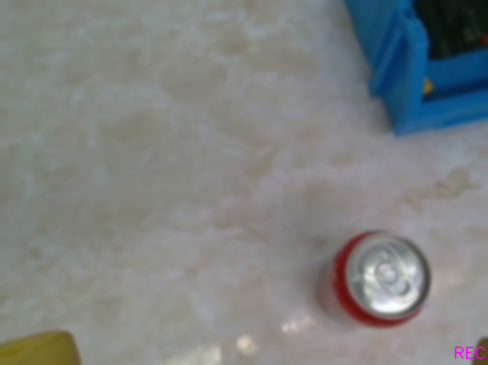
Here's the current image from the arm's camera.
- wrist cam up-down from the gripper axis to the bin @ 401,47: 5.0 cm up
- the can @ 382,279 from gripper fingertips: 16.9 cm
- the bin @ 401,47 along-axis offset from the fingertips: 29.3 cm
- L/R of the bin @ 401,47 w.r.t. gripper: right
